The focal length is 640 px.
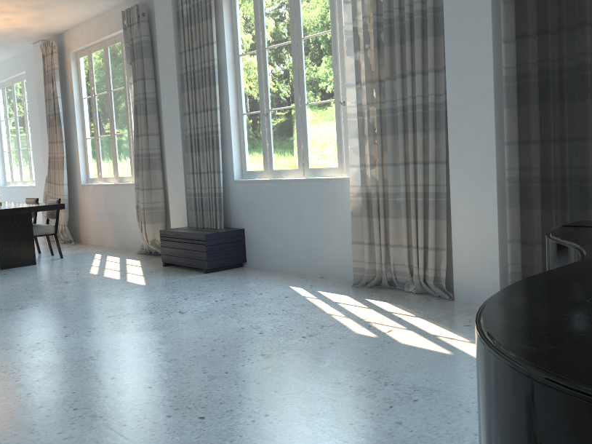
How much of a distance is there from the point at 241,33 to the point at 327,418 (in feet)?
15.9

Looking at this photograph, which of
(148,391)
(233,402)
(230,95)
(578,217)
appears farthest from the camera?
(230,95)

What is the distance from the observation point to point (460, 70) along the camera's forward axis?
4517 millimetres

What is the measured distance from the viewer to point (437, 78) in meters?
4.75

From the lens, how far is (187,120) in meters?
7.18

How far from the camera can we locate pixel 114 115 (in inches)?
353

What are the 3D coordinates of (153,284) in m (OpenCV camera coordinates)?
(-1.35, 0.60, 6.08)

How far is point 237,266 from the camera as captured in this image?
680 centimetres

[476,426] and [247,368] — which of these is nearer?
[476,426]

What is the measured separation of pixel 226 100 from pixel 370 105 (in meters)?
2.12

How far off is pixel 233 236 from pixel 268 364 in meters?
3.29

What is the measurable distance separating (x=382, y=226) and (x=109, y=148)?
533 cm

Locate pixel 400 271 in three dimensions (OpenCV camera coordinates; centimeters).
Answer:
(83, 39, 518)

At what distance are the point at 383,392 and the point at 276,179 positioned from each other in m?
3.57

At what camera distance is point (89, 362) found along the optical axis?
12.2 feet

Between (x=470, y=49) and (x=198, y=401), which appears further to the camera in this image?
(x=470, y=49)

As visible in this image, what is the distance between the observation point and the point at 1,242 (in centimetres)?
761

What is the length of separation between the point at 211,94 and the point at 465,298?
141 inches

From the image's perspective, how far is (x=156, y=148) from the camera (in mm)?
7785

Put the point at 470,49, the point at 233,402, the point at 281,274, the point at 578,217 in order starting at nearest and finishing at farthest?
the point at 233,402
the point at 578,217
the point at 470,49
the point at 281,274

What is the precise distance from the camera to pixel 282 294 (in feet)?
17.5

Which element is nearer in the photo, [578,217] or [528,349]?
[528,349]

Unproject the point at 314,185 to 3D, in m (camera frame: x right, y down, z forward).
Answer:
(0.17, -0.34, 5.92)
